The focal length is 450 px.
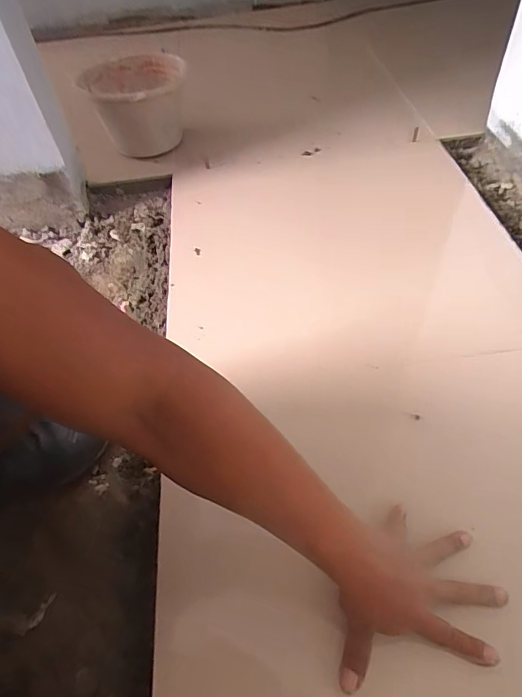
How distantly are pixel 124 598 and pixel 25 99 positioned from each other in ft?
2.547

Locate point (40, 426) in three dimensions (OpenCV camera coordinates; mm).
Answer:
(-300, 106, 608)

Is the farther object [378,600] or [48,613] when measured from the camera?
[48,613]

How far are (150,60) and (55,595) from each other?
102.7 cm

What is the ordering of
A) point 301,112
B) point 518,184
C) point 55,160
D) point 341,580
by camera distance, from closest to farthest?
point 341,580, point 55,160, point 518,184, point 301,112

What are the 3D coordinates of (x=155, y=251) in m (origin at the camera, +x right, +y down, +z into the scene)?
(-0.202, -0.184, 0.851)

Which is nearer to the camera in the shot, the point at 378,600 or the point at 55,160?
the point at 378,600

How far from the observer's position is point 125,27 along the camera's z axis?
4.738 feet

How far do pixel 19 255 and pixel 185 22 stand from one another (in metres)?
1.491

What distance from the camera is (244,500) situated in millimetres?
336

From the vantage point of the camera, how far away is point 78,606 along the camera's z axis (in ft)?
1.668

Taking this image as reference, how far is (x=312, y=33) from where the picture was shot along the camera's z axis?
4.544 ft

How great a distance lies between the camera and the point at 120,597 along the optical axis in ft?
1.664

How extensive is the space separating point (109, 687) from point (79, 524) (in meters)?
0.183

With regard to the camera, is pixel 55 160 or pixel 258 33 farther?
pixel 258 33

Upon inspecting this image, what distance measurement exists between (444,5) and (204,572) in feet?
6.142

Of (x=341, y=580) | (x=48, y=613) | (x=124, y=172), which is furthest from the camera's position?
(x=124, y=172)

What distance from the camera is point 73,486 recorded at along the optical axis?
1.951 ft

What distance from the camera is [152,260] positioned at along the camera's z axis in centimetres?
84.4

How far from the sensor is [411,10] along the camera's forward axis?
150.7cm

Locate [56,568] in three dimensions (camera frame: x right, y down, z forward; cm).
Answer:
(-24.7, 26.6, 53.8)

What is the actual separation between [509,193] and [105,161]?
2.821 feet

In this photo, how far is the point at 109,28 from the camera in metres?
1.453
